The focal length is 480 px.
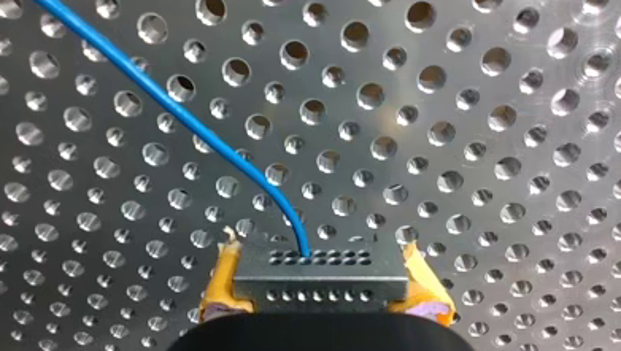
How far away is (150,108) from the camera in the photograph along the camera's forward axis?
167 mm

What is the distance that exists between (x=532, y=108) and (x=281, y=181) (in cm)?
9.0

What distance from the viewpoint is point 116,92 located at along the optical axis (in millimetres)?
164

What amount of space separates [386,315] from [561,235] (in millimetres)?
134

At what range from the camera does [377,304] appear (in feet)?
0.36

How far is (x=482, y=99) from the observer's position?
16.0cm

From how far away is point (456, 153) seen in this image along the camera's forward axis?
0.17 meters

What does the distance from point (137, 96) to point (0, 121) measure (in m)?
0.05

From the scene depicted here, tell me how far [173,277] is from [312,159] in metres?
0.09

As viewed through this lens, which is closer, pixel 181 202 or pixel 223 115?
pixel 223 115

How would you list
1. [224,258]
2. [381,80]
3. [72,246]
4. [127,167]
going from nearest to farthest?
[224,258] < [381,80] < [127,167] < [72,246]

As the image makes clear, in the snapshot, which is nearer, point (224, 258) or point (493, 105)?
point (224, 258)

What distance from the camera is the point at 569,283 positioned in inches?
7.90

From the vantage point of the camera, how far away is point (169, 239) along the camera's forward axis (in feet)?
0.64

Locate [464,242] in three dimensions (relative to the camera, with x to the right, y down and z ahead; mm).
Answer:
(61, 27, 190)

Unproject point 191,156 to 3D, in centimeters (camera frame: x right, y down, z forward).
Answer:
(-4.4, -0.7, 17.5)

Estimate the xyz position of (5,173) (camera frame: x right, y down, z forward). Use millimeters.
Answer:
(-115, -1, 182)

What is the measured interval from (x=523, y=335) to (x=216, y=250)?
143mm

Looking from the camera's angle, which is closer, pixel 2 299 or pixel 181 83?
pixel 181 83

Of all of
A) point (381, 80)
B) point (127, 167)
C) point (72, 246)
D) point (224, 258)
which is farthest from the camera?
point (72, 246)

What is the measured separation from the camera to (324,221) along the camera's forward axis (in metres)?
0.19

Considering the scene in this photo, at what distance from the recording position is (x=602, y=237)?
18.6 cm

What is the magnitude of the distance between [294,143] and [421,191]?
5.1cm
